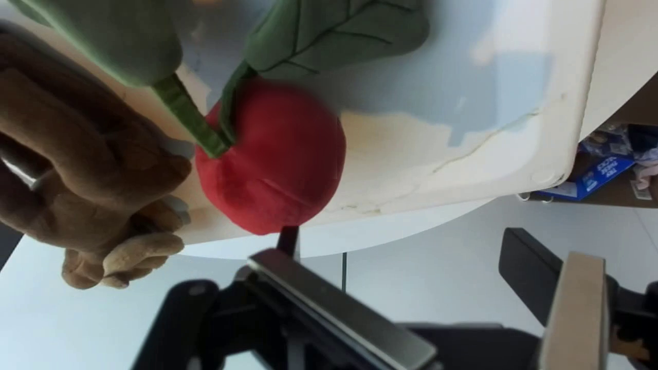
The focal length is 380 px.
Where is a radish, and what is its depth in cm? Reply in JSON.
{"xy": [273, 159], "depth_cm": 16.6}
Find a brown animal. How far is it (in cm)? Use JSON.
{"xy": [77, 169], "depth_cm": 18.8}
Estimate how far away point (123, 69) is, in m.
0.141
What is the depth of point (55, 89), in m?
0.187
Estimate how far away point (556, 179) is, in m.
0.228
